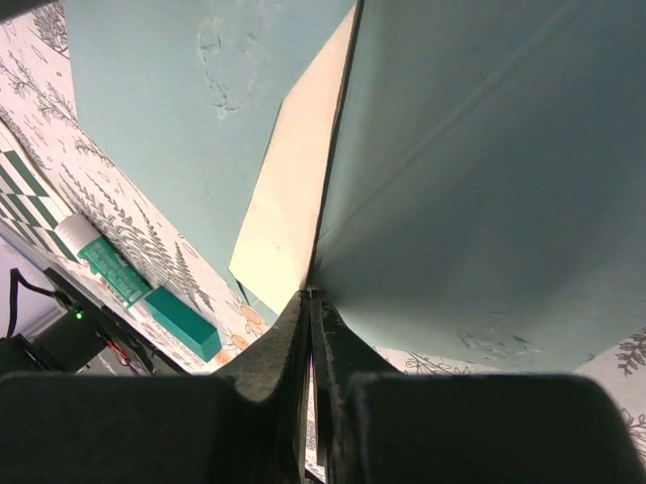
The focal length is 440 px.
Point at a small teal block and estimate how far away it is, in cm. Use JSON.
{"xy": [175, 315], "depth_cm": 25.9}
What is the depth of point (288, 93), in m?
0.100
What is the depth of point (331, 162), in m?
0.106
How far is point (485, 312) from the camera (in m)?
0.104
